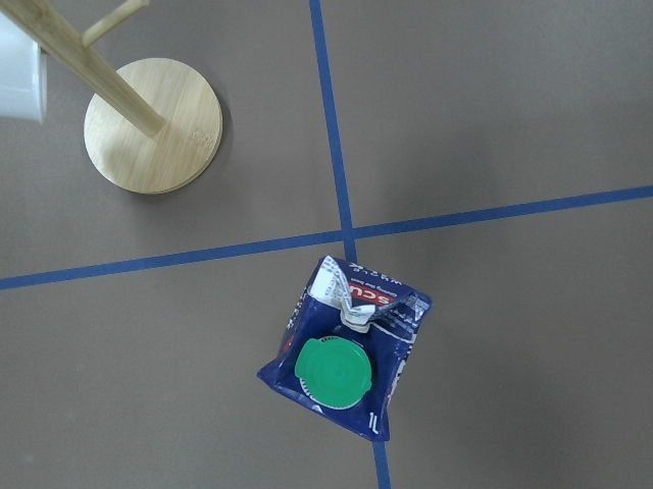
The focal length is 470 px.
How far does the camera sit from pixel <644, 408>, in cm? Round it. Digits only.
39
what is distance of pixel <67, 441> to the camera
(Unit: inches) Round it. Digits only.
16
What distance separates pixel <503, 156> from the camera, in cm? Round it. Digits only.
42
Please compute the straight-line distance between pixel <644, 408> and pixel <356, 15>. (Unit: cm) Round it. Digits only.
43
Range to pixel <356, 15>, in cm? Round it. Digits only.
45
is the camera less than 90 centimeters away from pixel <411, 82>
Yes
